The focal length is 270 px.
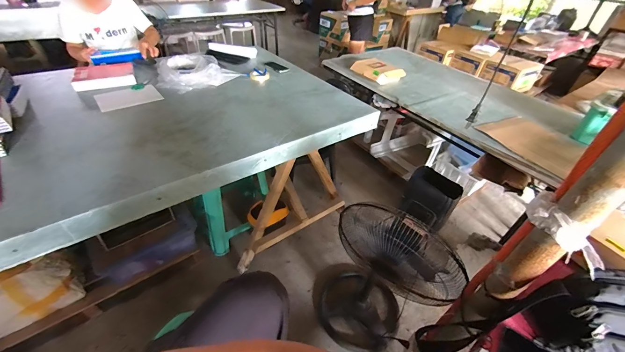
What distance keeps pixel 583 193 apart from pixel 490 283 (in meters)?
0.284

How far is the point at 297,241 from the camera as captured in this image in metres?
1.705

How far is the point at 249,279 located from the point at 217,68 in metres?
1.323

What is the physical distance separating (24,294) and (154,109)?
0.861 m

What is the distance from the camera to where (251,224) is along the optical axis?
1.499 m

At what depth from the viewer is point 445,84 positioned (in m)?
1.995

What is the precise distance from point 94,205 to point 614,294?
3.760 ft

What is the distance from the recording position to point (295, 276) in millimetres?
1493

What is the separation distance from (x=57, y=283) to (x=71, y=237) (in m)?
0.598

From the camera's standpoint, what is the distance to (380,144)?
2.219m

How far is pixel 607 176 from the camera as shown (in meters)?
0.386

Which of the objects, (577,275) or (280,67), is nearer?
(577,275)

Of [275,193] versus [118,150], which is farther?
[275,193]

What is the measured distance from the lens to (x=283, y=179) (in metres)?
1.266

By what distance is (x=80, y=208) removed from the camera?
0.731m

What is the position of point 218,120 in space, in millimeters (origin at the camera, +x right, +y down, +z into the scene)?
(-390, -229, 1116)

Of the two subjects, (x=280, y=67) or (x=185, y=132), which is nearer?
(x=185, y=132)

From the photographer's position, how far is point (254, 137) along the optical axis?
1.026 m

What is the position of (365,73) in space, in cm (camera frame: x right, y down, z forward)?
(36.5, -71.3, 187.4)

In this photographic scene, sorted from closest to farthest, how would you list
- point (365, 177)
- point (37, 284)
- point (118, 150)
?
1. point (118, 150)
2. point (37, 284)
3. point (365, 177)

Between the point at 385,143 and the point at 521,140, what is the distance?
38.32 inches

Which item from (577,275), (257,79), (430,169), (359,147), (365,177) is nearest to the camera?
(577,275)

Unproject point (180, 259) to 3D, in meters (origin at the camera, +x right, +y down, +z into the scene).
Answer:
(-0.693, 0.435, 1.415)
